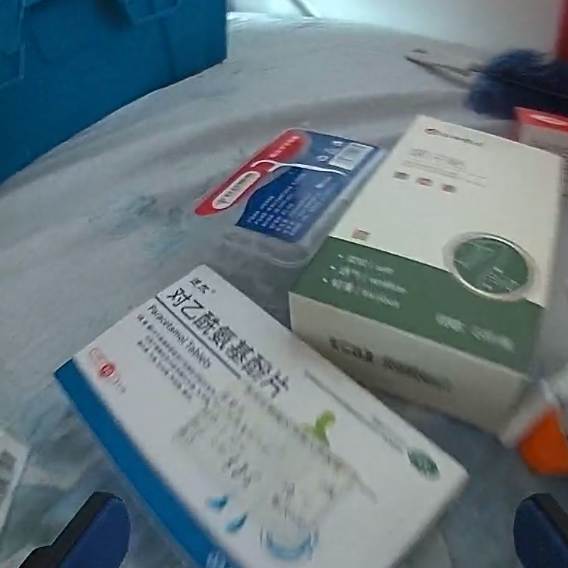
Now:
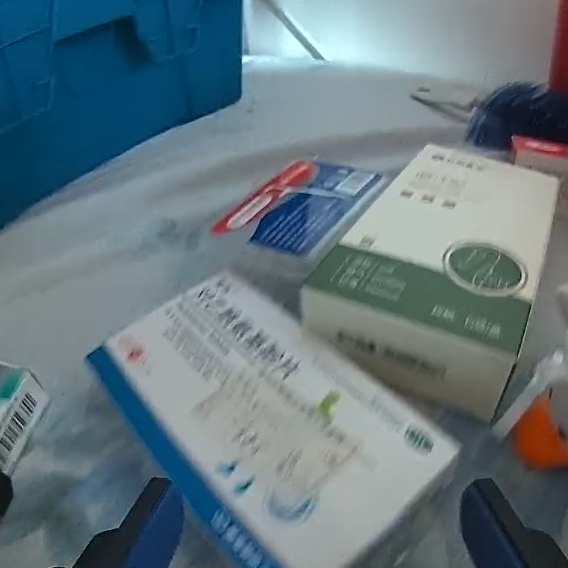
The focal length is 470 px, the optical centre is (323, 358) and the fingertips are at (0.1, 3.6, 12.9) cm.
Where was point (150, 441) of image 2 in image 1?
[131, 473]
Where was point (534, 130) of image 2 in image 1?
[539, 101]
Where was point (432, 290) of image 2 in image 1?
[435, 294]
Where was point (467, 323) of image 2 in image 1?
[473, 334]
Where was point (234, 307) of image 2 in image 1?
[213, 311]
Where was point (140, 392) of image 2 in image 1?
[116, 415]
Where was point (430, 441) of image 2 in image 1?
[435, 463]
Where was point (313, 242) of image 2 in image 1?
[307, 226]
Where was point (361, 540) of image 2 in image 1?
out of view
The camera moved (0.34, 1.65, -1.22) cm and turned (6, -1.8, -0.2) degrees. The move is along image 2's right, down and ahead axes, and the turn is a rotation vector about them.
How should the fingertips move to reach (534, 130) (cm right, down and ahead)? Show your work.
In image 1: (539, 101)
Lens distortion: too large to triangulate
Estimated depth ≈ 25.8 cm
Right of the camera ≈ 13.8 cm
Down from the camera ≈ -14.9 cm
Offset = (right, down, depth) - fingertips = (13.8, -14.9, 25.8) - (0.1, 3.6, 12.9) = (13.7, -18.5, 12.9) cm
Would closing now pinch that exact spot? no
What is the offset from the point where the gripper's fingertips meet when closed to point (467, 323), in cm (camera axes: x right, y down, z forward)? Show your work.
In image 1: (473, 334)
Lens distortion: small
Without the rotation = (473, 334) rotated by (-6, 1.8, 0.2) degrees = (489, 384)
Disparity in y = 384 - 323 = 61 px
Pixels from centre = 384 - 358 = 26 px
Depth = (focal length * move down - pixels from centre * move ahead) / disparity = (470 * 1.65 - 26 * (-1.22)) / 61 = (775.5 - (-31.72)) / 61 = 807.22 / 61 = 13.2 cm
Right of the camera ≈ 4.2 cm
Down from the camera ≈ -1.0 cm
Offset = (right, down, depth) - fingertips = (4.2, -1.0, 13.2) - (0.1, 3.6, 12.9) = (4.1, -4.6, 0.3) cm
Would closing now pinch that exact spot? no
